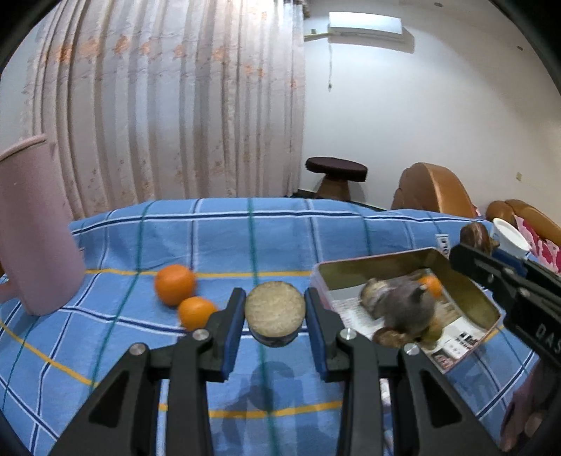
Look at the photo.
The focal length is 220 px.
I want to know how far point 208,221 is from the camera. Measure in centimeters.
27.0 centimeters

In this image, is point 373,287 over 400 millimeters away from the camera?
No

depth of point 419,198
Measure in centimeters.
122.3 centimeters

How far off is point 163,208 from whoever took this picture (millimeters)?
278 millimeters

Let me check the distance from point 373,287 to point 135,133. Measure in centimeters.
105.4 centimeters

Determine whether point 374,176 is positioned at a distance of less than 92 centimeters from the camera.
No

